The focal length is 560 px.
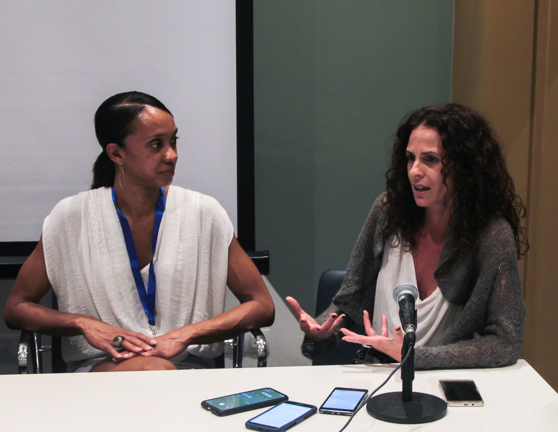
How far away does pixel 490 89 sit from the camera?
247cm

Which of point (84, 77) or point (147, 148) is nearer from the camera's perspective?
point (147, 148)

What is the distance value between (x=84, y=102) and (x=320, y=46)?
1.15 m

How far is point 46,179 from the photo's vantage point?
7.93 ft

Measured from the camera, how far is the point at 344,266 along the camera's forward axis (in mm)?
2857

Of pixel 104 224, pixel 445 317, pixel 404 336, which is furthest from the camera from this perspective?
pixel 104 224

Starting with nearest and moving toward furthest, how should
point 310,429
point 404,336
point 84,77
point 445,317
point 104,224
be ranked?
point 310,429
point 404,336
point 445,317
point 104,224
point 84,77

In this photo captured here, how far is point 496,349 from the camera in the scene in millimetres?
1404

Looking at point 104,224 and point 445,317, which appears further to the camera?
point 104,224

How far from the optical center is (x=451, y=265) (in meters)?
1.62

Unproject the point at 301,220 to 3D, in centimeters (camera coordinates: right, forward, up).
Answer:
(12, 281, -2)

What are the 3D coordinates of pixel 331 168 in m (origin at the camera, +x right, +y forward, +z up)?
(0.27, 2.81, 0.24)

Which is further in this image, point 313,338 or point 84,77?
point 84,77

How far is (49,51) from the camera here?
2402mm

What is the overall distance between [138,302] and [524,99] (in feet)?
6.17

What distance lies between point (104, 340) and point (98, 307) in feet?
0.64

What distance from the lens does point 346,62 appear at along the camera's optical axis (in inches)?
109

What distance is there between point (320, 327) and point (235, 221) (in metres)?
1.00

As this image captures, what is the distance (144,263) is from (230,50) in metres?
1.04

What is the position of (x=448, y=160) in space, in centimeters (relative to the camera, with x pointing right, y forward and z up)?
(51, 166, 17)

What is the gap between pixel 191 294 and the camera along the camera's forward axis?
2.03 metres

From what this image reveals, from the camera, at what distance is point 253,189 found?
251cm

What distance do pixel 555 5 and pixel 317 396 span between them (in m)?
2.08
